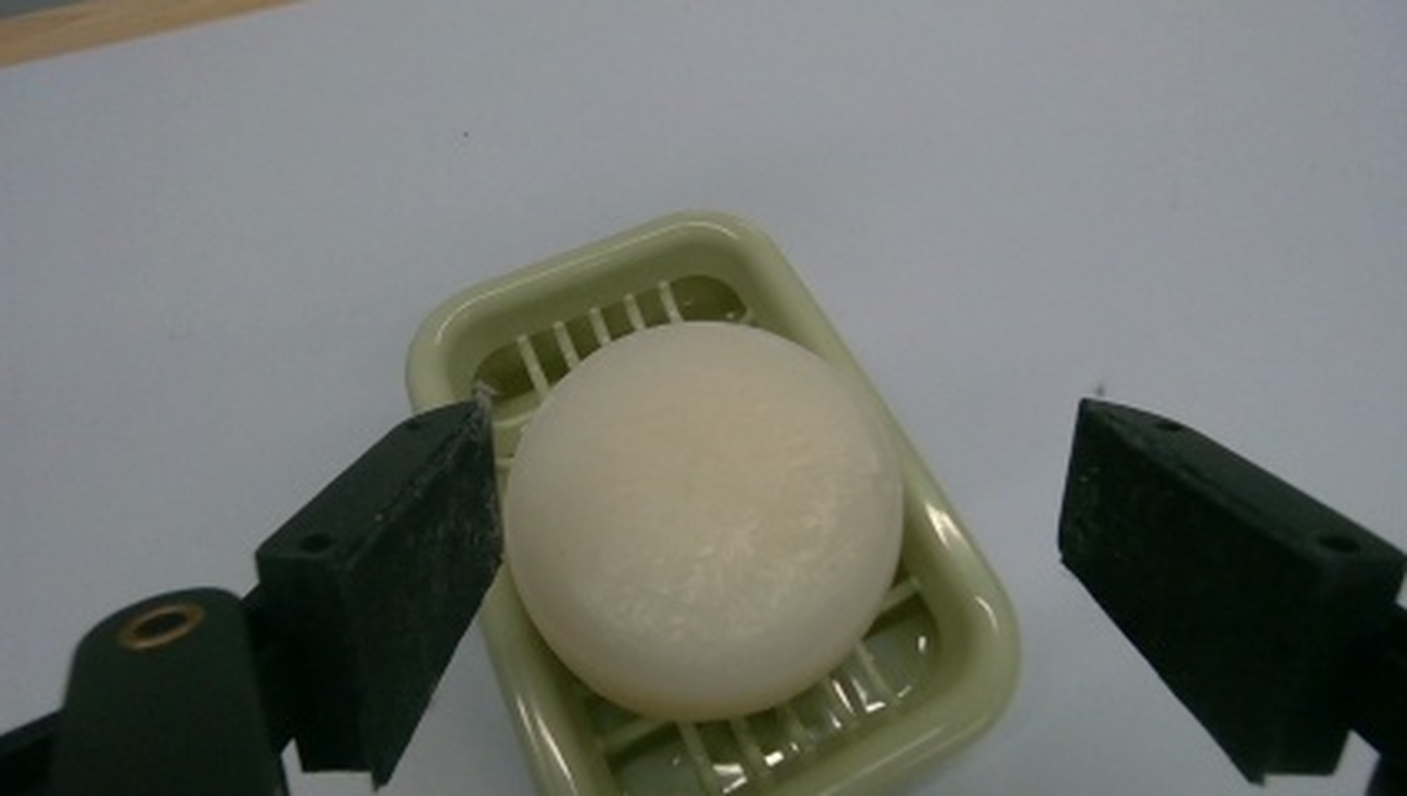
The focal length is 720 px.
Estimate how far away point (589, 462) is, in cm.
11.7
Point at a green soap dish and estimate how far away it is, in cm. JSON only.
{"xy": [954, 661], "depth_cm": 12.4}
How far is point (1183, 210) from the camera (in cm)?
20.9
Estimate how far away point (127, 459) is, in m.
0.173
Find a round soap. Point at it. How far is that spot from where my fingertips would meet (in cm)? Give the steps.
Where the fingertips would meet: pixel (765, 446), depth ≈ 11.4 cm
Round soap: pixel (705, 515), depth ≈ 11.1 cm
Forward = object depth - fingertip depth = 11.1 - 11.4 = -0.3 cm
Right of the fingertips ≈ -0.9 cm
Down from the fingertips ≈ 1.1 cm
Straight-line distance = √(forward² + right² + down²) = √((-0.3)² + (-0.9)² + 1.1²) = 1.5 cm
